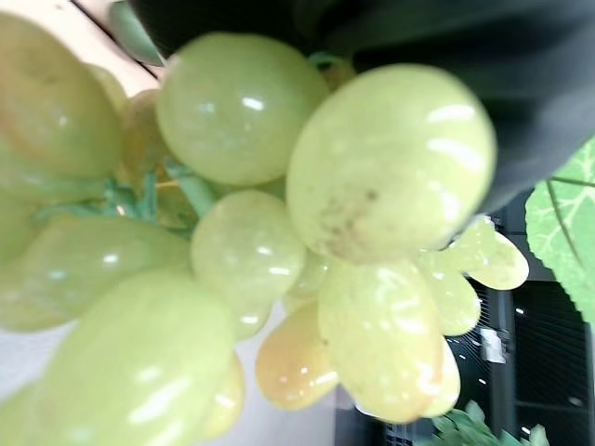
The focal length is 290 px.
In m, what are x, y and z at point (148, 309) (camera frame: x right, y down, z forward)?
(-0.032, 0.015, 0.061)

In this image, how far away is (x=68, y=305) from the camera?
0.212 feet

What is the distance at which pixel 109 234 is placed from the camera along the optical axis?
6.9 cm

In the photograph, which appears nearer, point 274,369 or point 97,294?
point 97,294

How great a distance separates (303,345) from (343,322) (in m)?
0.023

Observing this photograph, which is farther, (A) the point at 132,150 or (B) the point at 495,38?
(A) the point at 132,150

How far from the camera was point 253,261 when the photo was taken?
6.3 cm

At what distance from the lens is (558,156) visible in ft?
0.201

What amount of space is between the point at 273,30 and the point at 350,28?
0.019 m

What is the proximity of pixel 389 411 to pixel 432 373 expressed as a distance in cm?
1.4

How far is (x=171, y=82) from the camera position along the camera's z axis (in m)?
0.058

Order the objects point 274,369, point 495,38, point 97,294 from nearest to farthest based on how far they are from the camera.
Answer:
point 495,38, point 97,294, point 274,369

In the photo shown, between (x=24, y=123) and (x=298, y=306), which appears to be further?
(x=298, y=306)

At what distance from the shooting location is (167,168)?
0.074m

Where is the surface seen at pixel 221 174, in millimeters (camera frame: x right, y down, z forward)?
(-18, -15, 64)

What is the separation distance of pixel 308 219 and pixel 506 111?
0.135 ft

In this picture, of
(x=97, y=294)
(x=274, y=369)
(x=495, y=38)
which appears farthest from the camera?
(x=274, y=369)

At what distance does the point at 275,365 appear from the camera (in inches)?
3.55

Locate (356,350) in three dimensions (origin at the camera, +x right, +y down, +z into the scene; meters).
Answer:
(0.013, 0.027, 0.070)

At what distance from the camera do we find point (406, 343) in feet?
0.222

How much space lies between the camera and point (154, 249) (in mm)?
72

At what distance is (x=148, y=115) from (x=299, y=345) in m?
0.078
